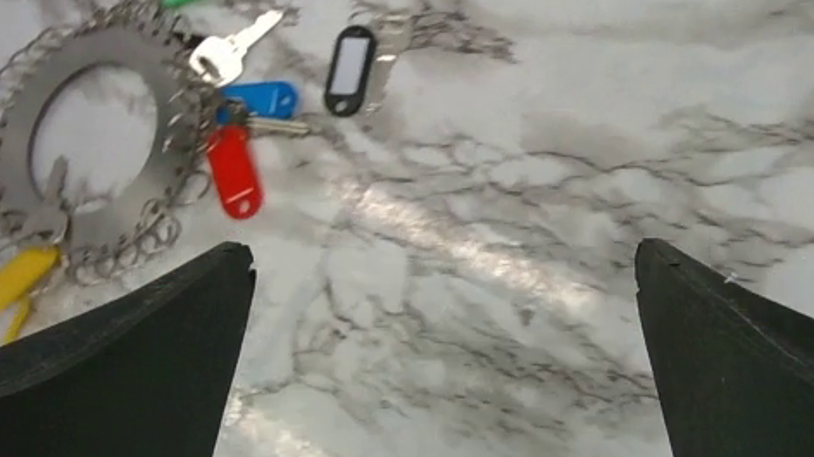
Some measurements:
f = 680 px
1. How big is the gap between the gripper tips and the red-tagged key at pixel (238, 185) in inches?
8.3 inches
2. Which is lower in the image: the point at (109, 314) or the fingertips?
the point at (109, 314)
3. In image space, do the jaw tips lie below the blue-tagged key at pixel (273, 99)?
yes
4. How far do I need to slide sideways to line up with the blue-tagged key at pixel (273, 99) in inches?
left by 3.5 inches
